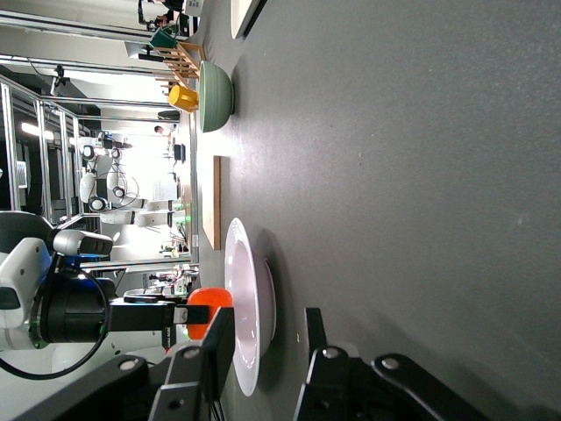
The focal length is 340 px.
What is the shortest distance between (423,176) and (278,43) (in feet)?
0.913

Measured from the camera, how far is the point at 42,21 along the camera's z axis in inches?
51.43

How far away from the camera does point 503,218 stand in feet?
0.411

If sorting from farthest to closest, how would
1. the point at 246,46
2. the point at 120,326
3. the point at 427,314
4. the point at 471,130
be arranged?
1. the point at 246,46
2. the point at 120,326
3. the point at 427,314
4. the point at 471,130

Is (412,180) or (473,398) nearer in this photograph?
(473,398)

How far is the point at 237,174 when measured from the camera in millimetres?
619

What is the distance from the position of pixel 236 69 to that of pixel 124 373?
0.589 meters

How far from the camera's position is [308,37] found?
0.295 meters

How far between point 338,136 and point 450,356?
157 millimetres

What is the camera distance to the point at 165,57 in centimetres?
114.5

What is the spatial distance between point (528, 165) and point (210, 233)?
2.851 feet

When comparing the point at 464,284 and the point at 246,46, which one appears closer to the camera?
the point at 464,284

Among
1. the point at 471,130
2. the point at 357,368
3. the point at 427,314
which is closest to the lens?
the point at 357,368

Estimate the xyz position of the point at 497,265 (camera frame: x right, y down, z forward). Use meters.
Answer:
(0.081, 0.020, 0.128)

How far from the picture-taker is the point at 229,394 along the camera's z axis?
0.761 metres

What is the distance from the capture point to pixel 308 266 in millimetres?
305

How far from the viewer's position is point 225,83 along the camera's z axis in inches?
24.11

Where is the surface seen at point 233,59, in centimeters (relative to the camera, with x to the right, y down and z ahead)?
(-9.3, -28.6, 63.5)

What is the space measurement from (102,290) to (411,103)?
0.365 meters

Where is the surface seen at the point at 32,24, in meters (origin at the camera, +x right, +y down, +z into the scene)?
(-0.971, -0.723, 1.306)

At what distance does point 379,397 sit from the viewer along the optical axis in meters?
0.102
